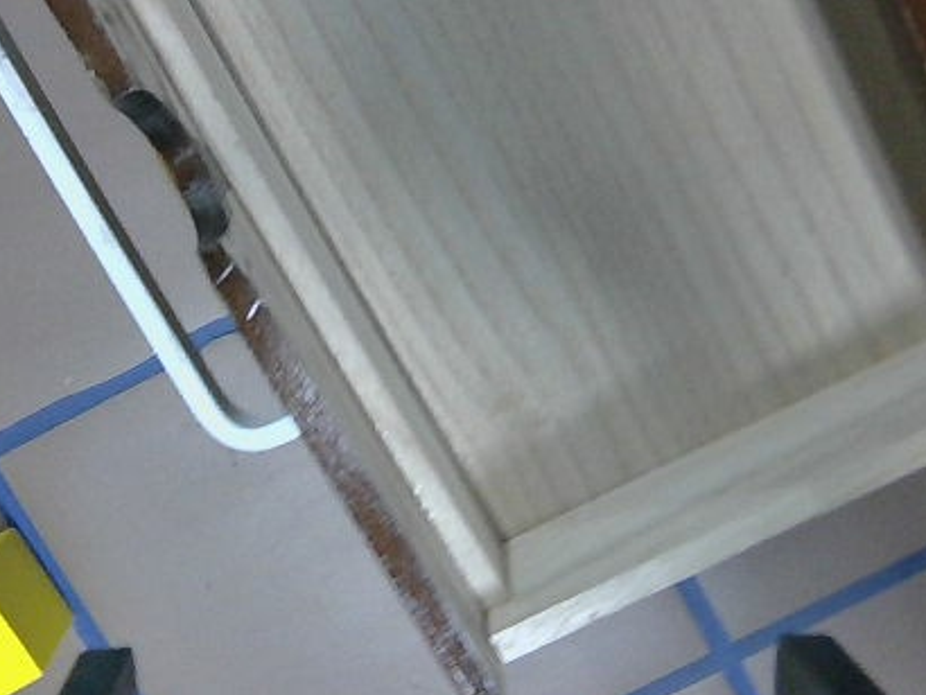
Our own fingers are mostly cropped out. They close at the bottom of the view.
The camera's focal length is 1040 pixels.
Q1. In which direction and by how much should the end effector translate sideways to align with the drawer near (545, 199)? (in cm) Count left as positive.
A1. -4

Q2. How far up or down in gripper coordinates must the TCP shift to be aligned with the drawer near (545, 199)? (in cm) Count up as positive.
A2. 7

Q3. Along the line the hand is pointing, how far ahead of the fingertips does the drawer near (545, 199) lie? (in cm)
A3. 16

